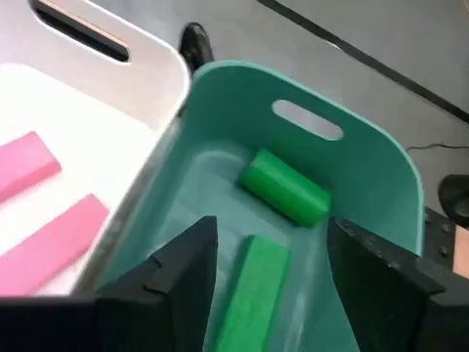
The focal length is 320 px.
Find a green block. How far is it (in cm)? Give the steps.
Pixel: (253, 307)
Endpoints: (234, 292), (277, 303)
Apparent span = √((277 - 234)² + (303 - 292)²) = 44 px
Actual span ≈ 2.9 cm
Distance from the camera = focal length · actual span / apparent span = 320 · 2.9 / 44 = 21.1 cm
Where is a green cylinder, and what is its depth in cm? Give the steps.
Pixel: (296, 197)
Endpoints: (274, 208), (298, 173)
Apparent span = √((298 - 274)² + (208 - 173)²) = 42 px
Actual span ≈ 3.0 cm
Distance from the camera = focal length · actual span / apparent span = 320 · 3.0 / 42 = 22.9 cm
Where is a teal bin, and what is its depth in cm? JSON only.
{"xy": [360, 166], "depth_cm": 20.8}
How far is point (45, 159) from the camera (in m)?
0.19
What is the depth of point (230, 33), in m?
1.40
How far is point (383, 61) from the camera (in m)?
1.65
